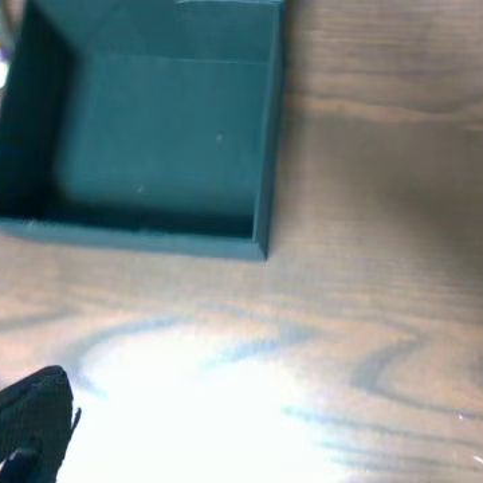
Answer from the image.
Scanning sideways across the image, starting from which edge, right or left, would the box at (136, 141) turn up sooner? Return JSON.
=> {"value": "left"}
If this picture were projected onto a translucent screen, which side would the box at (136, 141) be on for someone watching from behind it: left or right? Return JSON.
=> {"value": "right"}
